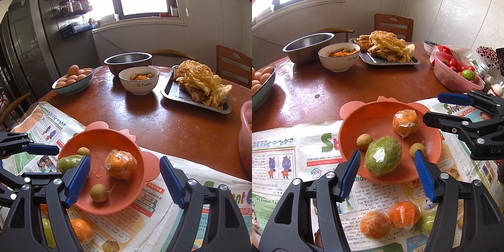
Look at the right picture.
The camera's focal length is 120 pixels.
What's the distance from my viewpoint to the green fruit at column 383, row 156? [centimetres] About 12.9cm.
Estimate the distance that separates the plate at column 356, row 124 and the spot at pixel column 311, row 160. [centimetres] About 9.1cm.
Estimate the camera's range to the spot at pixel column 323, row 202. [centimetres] About 5.2cm.
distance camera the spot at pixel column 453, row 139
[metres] About 0.211m.
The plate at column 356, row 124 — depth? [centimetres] About 18.5cm.
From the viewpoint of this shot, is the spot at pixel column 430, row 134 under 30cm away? Yes.
